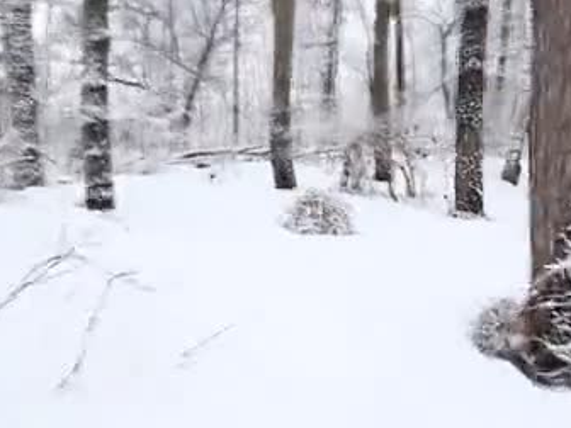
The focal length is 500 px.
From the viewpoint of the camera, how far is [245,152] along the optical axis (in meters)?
10.2

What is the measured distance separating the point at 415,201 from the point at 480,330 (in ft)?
14.5

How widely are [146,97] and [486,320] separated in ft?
17.1

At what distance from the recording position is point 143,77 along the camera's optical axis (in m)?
7.49

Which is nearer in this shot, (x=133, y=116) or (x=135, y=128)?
(x=133, y=116)

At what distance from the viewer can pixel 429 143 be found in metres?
7.31

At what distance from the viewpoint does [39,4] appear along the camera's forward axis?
784cm

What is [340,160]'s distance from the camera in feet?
26.7

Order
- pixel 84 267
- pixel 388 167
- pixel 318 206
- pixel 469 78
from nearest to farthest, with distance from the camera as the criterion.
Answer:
1. pixel 84 267
2. pixel 318 206
3. pixel 469 78
4. pixel 388 167

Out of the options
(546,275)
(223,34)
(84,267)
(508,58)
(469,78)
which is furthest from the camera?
(223,34)

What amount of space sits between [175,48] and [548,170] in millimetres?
15707

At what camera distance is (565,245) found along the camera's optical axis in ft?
6.91

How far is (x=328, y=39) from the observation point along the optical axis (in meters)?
19.6

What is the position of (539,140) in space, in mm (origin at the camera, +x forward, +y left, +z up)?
(2182, -1077, 317)

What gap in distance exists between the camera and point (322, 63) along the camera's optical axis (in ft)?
67.7

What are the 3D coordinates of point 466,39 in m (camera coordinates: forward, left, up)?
(5.65, -2.00, 1.94)

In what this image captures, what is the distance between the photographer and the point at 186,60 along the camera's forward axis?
52.6ft

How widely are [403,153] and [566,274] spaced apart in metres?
4.86

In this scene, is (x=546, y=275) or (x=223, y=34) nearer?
(x=546, y=275)

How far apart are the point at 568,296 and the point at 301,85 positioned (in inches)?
682

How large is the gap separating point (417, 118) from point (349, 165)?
1.37 m

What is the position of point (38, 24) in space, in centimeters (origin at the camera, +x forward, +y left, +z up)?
(896, 452, 347)

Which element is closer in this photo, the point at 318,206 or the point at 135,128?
the point at 318,206
